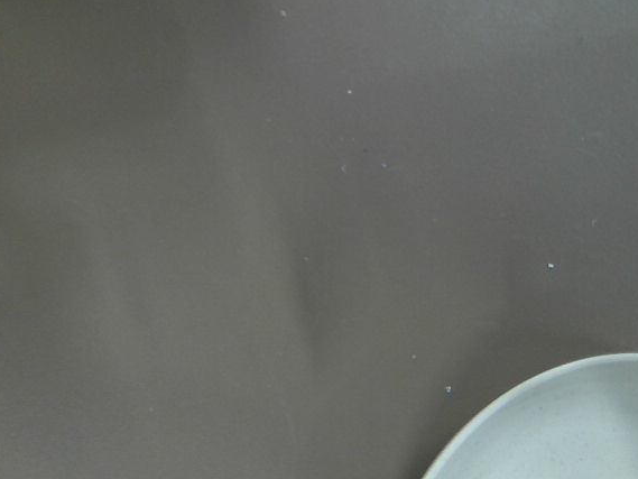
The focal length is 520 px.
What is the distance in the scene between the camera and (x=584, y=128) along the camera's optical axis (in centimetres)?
23.7

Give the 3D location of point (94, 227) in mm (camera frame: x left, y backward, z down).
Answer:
(90, -212, -5)

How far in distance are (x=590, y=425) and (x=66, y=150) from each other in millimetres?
242

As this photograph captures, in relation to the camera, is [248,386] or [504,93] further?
[504,93]

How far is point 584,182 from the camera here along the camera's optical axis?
9.19 inches

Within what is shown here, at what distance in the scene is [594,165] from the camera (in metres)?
0.23

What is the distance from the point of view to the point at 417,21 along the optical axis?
0.774ft

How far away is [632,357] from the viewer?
8.04 inches

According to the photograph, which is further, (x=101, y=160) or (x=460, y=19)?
(x=460, y=19)

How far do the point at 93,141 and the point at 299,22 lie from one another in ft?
0.33

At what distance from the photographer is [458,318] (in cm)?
22.1

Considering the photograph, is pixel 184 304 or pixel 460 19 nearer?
pixel 184 304

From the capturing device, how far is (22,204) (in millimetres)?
211

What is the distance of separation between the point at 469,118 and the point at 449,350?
4.04 inches

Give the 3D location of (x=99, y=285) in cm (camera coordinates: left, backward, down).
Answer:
(8.8, -21.0, 1.8)

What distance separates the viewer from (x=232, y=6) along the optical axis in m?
0.23

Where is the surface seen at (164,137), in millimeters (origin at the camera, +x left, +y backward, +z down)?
(64, -219, -42)

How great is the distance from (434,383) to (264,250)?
90 mm

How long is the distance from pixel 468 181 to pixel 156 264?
137mm

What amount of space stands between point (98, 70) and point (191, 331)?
116mm

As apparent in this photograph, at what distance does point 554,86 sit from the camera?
238 millimetres
